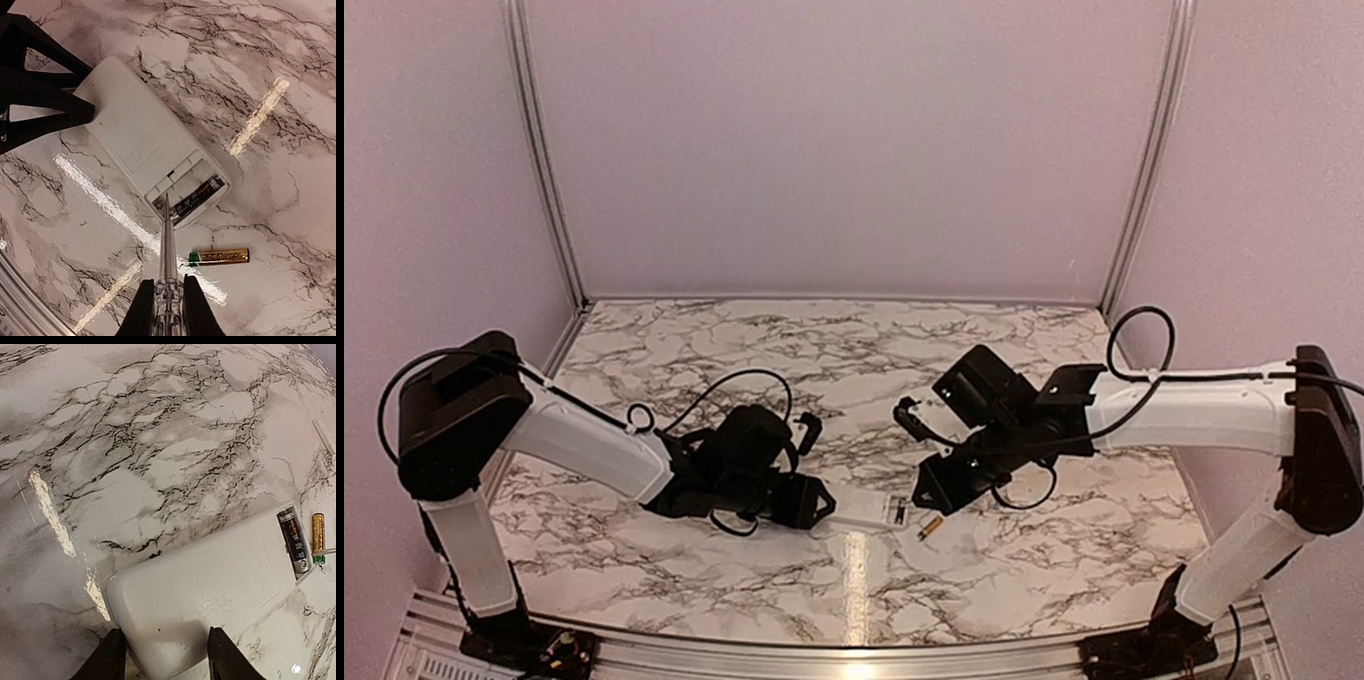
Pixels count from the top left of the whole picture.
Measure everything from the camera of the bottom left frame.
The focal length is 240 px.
Q1. Is the small pale strip at pixel (323, 437) inside 6.2 inches of the manipulator's finger tips? Answer yes or no.
A1. No.

Q2. Report the remote at pixel (216, 578)'s offset above or below the gripper's aim line in the gripper's own frame.
A2. From the hand camera's perspective, the remote at pixel (216, 578) is offset from the gripper centerline by 0.7 inches up.

Q3. The remote at pixel (216, 578) — depth?
A3. Relative to the camera, the remote at pixel (216, 578) sits at a depth of 4.1 inches.

Q4. The remote at pixel (216, 578): left or right of the hand?
A4. Horizontally, the remote at pixel (216, 578) is offset from the gripper to the right.

